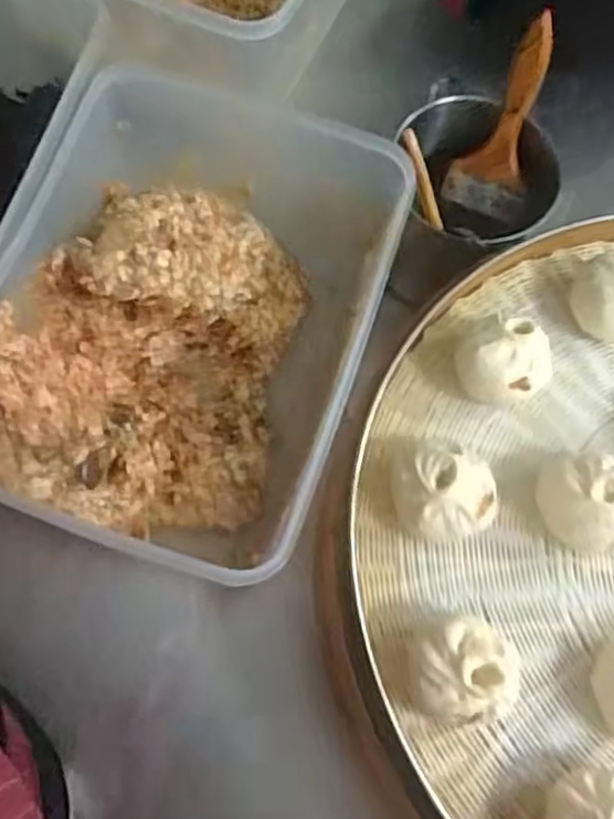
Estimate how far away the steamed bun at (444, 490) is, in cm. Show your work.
Edge pixels: (389, 488), (497, 489)
Physical size ≈ 6.6 cm
Size in the image = sqrt((497 - 389)^2 + (489 - 488)^2) = 108 px
Focal length ≈ 760 px
Depth = focal length * physical size / size in the image = 760 * 6.6 / 108 = 46.4 cm
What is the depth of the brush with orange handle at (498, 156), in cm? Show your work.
Edge pixels: (552, 12), (461, 207)
Physical size ≈ 16.0 cm
Size in the image = sqrt((552 - 461)^2 + (207 - 12)^2) = 215 px
Depth = focal length * physical size / size in the image = 760 * 16.0 / 215 = 56.6 cm
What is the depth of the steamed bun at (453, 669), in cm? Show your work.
Edge pixels: (400, 666), (521, 666)
Physical size ≈ 6.7 cm
Size in the image = 521 - 400 = 121 px
Depth = focal length * physical size / size in the image = 760 * 6.7 / 121 = 42.1 cm
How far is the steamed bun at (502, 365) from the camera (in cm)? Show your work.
Edge pixels: (452, 359), (552, 359)
Physical size ≈ 6.5 cm
Size in the image = 552 - 452 = 100 px
Depth = focal length * physical size / size in the image = 760 * 6.5 / 100 = 49.4 cm
